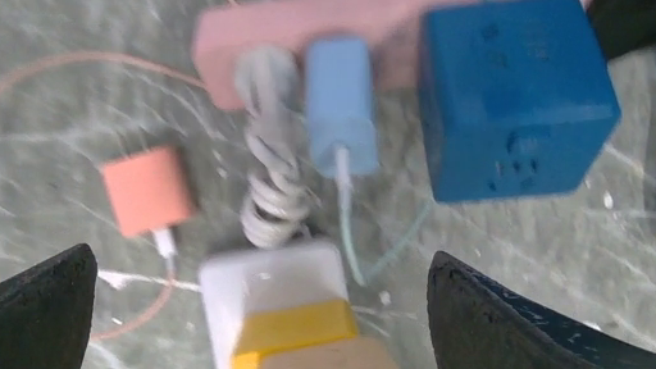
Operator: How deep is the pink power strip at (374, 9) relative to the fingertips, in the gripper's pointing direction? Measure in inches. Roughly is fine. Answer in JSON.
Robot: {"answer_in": 5}
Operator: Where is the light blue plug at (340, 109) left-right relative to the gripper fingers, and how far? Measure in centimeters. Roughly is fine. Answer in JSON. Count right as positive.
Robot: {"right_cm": 3}
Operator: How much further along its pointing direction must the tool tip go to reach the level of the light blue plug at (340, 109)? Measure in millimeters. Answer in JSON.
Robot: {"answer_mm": 80}
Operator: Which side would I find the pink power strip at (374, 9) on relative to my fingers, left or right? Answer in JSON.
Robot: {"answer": "right"}
